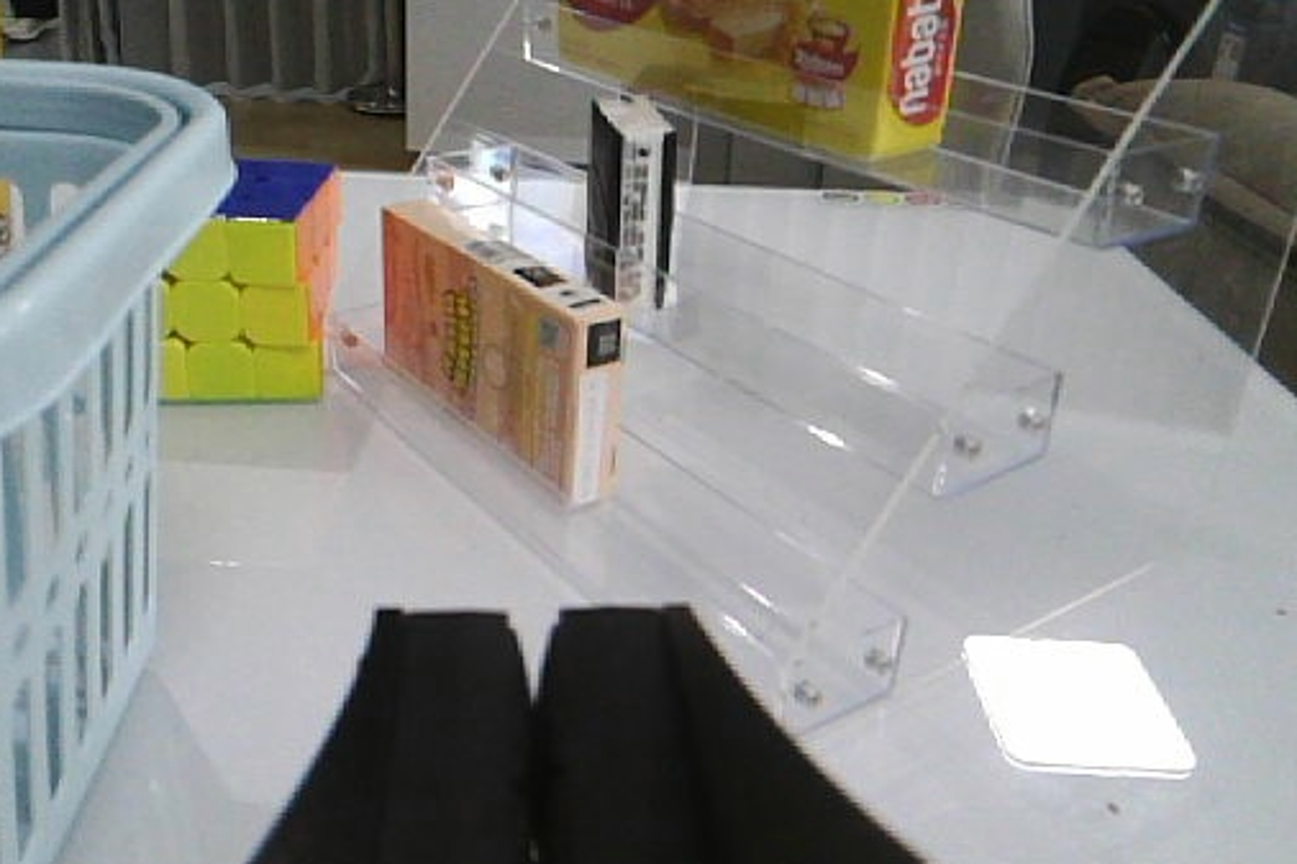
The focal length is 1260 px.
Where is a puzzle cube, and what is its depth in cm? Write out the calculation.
Position in the image: (252, 280)
Opposite edges: (238, 399), (259, 159)
Apparent span = sqrt((259 - 238)^2 + (399 - 159)^2) = 241 px
True span: about 11.6 cm
Distance from the camera = focal length * true span / apparent span = 1260 * 11.6 / 241 = 60.6 cm
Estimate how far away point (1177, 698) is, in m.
0.42
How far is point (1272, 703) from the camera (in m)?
0.41
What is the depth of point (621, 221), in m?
0.48
